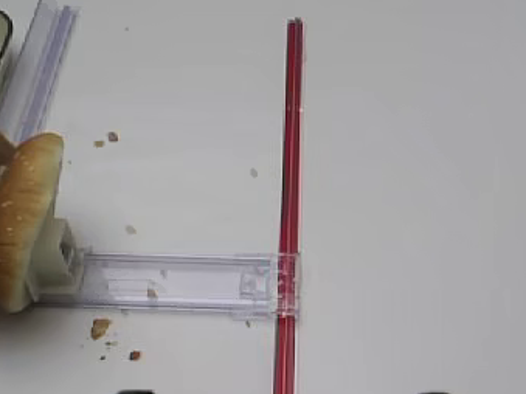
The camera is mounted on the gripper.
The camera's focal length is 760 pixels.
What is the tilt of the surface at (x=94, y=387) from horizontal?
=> 0°
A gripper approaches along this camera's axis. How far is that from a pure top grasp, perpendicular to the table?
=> 41°
